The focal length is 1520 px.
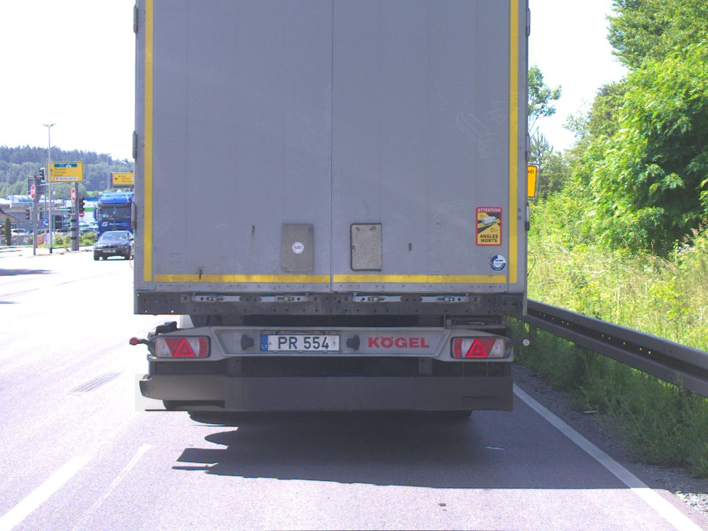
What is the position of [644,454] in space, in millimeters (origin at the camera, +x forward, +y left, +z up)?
(10338, -1987, -1286)

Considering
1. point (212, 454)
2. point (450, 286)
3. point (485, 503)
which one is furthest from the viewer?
point (212, 454)

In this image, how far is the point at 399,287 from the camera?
9647 mm

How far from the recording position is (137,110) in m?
9.67

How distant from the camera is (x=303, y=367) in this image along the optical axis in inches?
428

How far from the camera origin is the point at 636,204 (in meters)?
30.1

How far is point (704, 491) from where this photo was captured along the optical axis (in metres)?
9.37

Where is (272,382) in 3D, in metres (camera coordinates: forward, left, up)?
(10.64, 0.57, -0.81)

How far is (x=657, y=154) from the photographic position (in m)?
29.1

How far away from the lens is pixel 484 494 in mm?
9201

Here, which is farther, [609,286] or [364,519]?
[609,286]

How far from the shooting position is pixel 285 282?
31.6 feet

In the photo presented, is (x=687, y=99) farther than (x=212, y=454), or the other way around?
(x=687, y=99)

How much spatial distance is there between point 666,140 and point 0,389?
17905 mm

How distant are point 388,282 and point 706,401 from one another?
2206mm

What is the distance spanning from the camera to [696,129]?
2841 cm

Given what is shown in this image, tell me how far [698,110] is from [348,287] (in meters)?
20.3

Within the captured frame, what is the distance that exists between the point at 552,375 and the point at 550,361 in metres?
1.26

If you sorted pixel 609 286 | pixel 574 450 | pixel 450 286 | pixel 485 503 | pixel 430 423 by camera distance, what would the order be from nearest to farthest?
pixel 485 503 < pixel 450 286 < pixel 574 450 < pixel 430 423 < pixel 609 286

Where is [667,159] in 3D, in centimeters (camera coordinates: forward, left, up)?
(2903, -602, 201)

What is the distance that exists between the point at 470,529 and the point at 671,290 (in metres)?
15.5

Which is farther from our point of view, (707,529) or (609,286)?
(609,286)

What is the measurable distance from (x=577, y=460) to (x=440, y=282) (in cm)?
154
